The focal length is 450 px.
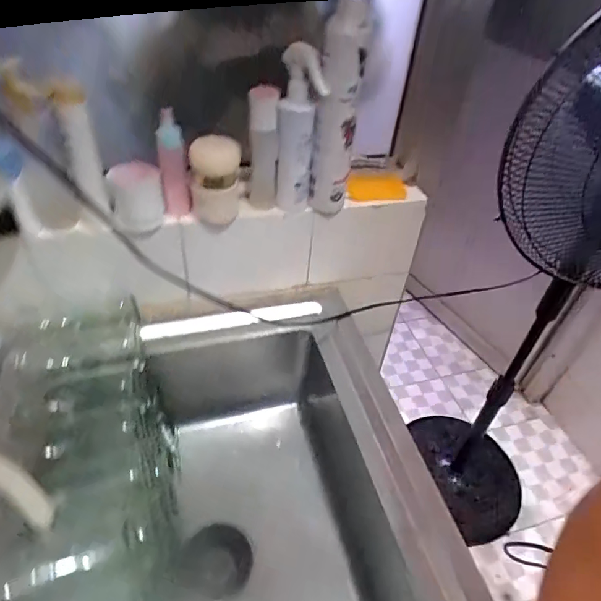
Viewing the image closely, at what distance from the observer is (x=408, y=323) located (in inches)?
74.25

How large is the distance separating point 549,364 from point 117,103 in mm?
1449

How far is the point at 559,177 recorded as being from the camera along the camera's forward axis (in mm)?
564

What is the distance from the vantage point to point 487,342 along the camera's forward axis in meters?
1.741

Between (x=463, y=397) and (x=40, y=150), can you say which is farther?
(x=463, y=397)

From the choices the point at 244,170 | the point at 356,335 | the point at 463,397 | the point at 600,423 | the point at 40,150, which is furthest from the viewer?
the point at 463,397

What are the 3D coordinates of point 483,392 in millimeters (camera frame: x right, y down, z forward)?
(643, 322, 1578)

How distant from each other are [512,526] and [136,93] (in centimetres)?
145.3

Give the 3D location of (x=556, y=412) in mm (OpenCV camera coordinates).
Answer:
(833, 363, 1464)

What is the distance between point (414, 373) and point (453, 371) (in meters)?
0.178

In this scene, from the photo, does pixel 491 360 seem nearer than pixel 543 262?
No

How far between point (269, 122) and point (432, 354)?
1381 millimetres

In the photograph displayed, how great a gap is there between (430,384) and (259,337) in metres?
1.080

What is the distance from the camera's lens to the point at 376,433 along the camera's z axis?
61.1 cm

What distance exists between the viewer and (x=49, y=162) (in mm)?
561

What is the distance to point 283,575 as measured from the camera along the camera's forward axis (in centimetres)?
68.8

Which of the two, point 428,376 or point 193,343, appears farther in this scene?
point 428,376

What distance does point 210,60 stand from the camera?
0.910m

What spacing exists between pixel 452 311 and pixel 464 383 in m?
0.276

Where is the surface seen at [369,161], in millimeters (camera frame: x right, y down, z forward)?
(118, -238, 769)

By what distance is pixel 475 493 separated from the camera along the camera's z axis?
4.461ft

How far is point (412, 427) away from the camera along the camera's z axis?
4.877 ft

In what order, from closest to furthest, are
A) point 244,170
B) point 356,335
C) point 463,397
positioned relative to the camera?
point 244,170 → point 356,335 → point 463,397
